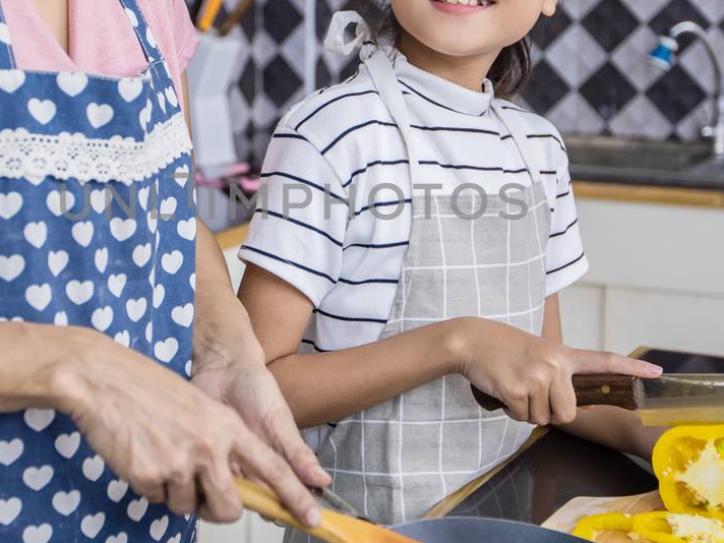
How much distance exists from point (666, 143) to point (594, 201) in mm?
506

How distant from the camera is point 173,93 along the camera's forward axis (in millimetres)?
1011

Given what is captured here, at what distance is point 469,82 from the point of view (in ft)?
4.24

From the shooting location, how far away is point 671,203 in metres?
2.53

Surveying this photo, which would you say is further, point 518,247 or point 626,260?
point 626,260

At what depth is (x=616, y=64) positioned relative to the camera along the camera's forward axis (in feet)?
9.94

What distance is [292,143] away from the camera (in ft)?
3.89

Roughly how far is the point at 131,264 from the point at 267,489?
233 mm

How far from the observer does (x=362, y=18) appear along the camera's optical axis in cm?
135

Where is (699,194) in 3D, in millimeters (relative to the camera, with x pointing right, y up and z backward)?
(626, 144, -2501)

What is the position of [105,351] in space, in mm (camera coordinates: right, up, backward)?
(-150, -47, -772)

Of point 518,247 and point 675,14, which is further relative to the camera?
point 675,14

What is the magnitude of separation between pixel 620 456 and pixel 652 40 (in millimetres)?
2017

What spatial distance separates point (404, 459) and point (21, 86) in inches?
20.6

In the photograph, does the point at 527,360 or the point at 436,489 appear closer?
the point at 527,360

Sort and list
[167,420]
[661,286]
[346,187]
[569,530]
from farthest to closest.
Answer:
[661,286] → [346,187] → [569,530] → [167,420]

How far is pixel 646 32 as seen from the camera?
299cm

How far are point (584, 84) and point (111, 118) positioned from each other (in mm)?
2285

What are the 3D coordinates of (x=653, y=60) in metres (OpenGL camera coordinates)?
(0.65, 0.47, -2.97)

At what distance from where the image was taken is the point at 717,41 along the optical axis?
2941mm

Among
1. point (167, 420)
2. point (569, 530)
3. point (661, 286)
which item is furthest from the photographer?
point (661, 286)

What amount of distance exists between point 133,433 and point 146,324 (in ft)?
0.71

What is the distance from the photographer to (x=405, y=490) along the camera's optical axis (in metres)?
1.20
